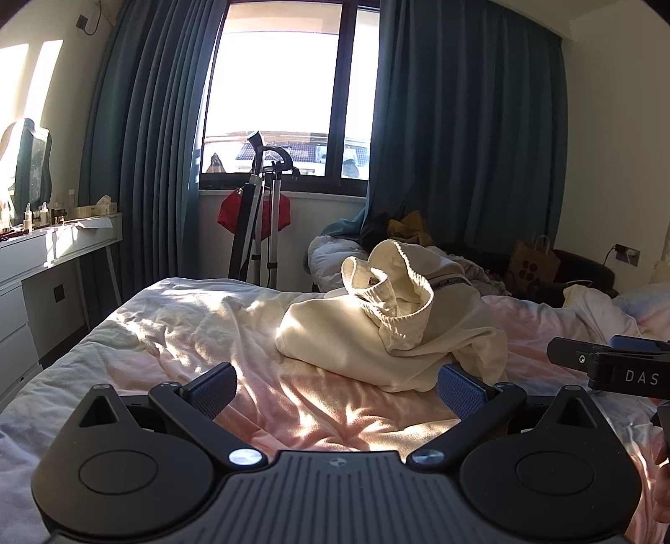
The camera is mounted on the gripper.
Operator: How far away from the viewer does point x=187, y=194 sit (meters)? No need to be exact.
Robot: About 1.48 meters.
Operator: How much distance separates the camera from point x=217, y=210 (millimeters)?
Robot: About 1615 millimeters.
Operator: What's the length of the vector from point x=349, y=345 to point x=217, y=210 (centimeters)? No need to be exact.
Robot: About 146 centimeters.
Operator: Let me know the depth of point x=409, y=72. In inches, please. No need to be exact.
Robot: About 53 inches.
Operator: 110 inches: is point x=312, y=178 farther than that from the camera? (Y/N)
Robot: N.
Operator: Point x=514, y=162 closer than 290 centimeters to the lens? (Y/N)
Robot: Y.
